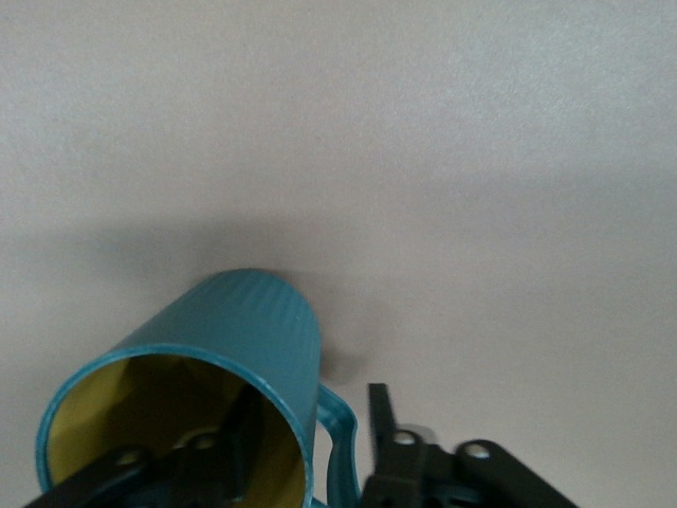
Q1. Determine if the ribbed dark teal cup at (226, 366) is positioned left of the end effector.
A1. yep

